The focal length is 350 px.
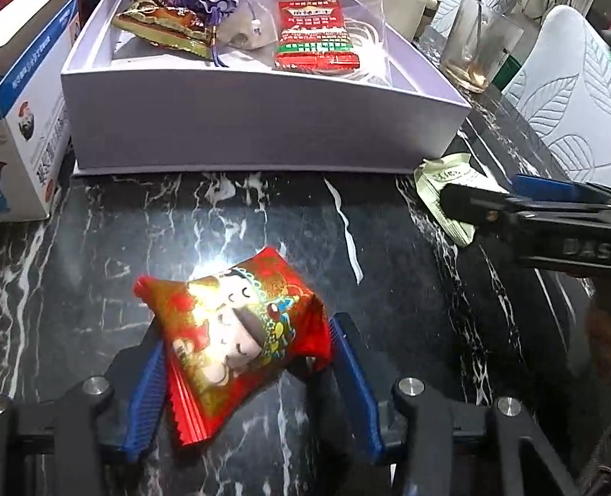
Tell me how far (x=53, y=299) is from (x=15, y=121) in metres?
0.071

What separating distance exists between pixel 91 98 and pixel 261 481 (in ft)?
0.530

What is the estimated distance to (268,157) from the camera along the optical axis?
17.5 centimetres

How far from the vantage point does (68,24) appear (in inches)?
4.86

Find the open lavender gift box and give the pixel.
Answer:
[263,121]

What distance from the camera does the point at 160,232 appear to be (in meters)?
0.143

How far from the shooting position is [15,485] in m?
0.039

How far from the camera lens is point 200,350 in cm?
8.0

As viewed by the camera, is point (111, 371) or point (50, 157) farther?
point (50, 157)

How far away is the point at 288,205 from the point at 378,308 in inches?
2.61

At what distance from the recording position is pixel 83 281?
11.8 centimetres

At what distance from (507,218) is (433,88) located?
12.5 centimetres

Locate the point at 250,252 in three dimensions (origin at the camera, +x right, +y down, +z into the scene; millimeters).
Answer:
(-24, 2, 151)

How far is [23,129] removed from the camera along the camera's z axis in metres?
0.094

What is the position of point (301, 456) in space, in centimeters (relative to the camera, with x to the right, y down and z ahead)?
(0.1, 7.5, 11.0)

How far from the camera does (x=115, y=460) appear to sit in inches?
2.20

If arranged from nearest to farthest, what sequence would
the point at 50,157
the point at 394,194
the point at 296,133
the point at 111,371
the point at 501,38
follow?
the point at 111,371 < the point at 50,157 < the point at 296,133 < the point at 394,194 < the point at 501,38

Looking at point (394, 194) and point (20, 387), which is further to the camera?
point (394, 194)
